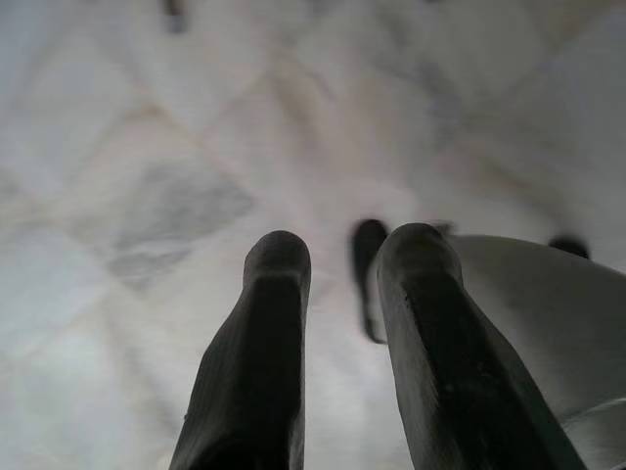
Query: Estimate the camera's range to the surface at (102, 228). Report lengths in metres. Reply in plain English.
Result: The surface at (102, 228) lies at roughly 0.60 m from the camera.
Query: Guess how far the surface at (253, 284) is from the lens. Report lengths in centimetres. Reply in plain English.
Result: The surface at (253, 284) has a depth from the camera of 8 cm.
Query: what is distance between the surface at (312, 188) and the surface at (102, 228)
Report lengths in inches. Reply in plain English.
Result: The actual distance between the surface at (312, 188) and the surface at (102, 228) is close to 12 in.
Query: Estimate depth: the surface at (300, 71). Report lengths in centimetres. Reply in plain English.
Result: From where the picture was taken, the surface at (300, 71) is about 57 cm away.
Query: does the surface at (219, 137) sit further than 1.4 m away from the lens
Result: Nope.
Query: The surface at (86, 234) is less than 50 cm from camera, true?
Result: Nope.
